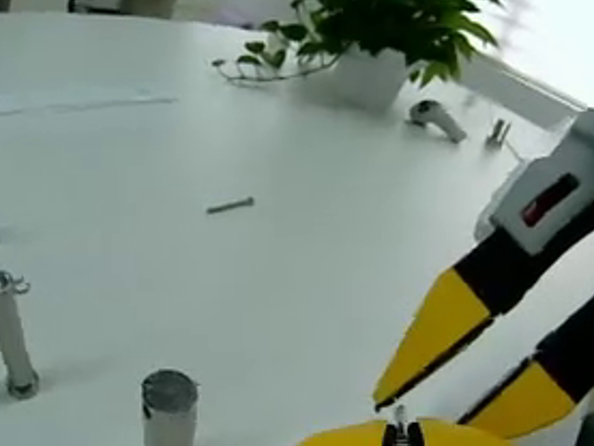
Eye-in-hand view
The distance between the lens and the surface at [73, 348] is 21.6 centimetres.
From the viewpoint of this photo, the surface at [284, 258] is 34.5 centimetres away.
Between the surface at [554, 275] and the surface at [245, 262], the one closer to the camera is the surface at [245, 262].
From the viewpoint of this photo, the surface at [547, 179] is 13.7 centimetres away.
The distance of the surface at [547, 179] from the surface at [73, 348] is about 23.5 centimetres.
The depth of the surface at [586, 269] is 49.8 centimetres.
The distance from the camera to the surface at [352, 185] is 50.4 centimetres.
